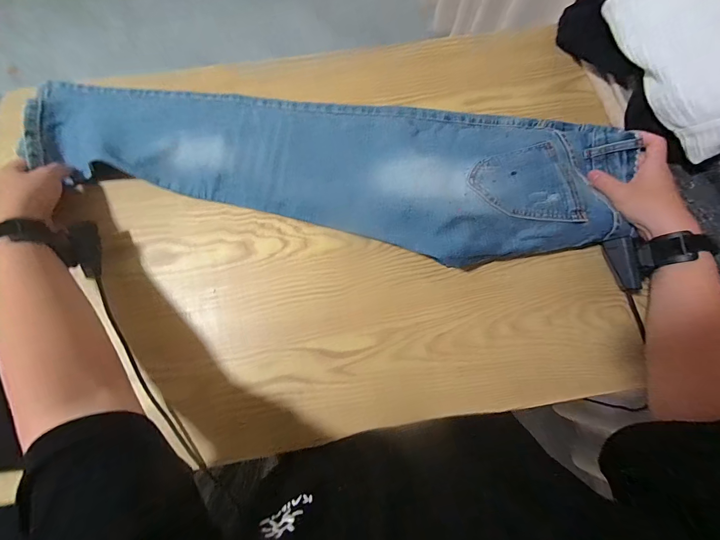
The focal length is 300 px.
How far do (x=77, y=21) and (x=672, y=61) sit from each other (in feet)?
6.79

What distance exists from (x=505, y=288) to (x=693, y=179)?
0.30 meters

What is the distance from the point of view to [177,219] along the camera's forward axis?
1.445ft

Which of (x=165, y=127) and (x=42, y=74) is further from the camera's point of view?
(x=42, y=74)

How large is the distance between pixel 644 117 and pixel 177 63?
1.78 m

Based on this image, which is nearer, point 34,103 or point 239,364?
point 239,364

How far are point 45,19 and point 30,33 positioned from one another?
0.09 meters

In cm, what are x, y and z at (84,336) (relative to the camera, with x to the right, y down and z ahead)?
(-28.6, 6.9, 31.4)

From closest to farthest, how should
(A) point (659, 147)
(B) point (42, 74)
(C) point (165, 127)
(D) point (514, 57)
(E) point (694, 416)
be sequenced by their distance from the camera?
1. (E) point (694, 416)
2. (A) point (659, 147)
3. (C) point (165, 127)
4. (D) point (514, 57)
5. (B) point (42, 74)

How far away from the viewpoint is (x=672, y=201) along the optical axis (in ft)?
1.20

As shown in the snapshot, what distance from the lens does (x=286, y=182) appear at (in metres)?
0.45

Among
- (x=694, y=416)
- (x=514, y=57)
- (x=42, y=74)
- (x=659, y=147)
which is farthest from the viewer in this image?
(x=42, y=74)

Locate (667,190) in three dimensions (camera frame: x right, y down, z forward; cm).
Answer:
(37.8, -9.7, 37.2)

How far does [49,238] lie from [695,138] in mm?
809

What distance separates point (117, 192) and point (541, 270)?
0.63 metres

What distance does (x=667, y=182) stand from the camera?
37.3 centimetres

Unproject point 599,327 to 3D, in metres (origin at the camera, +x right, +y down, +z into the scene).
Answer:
(0.332, 0.080, 0.420)

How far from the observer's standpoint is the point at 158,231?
17.14 inches

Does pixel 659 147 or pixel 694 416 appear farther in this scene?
pixel 659 147

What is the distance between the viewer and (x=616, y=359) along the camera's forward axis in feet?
1.32

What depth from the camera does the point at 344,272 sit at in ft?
1.44

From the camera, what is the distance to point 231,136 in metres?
0.46

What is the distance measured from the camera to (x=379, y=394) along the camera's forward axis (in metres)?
0.41
